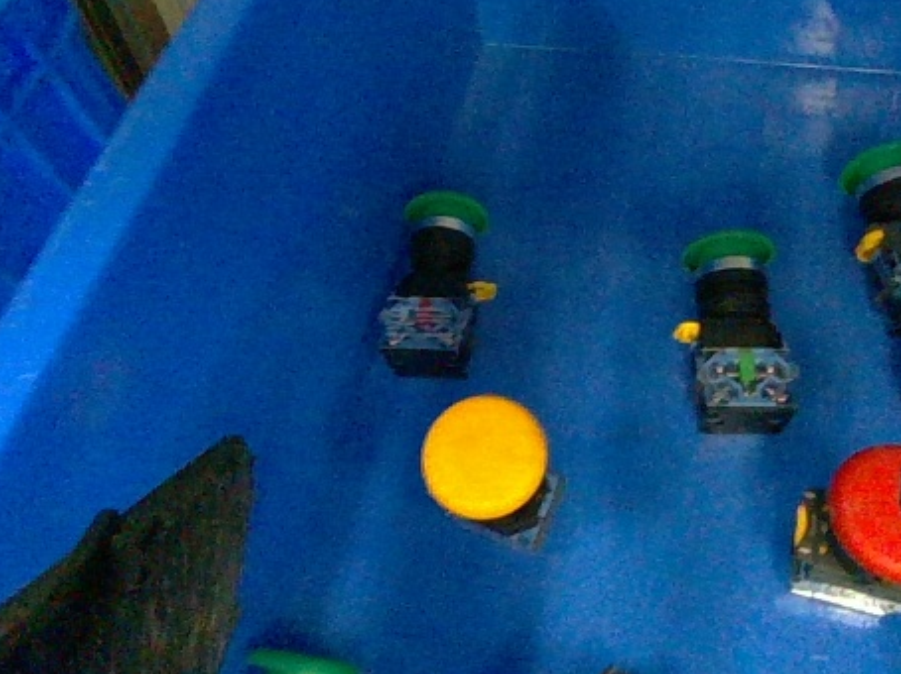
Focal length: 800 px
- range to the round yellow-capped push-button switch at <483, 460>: 9 inches.
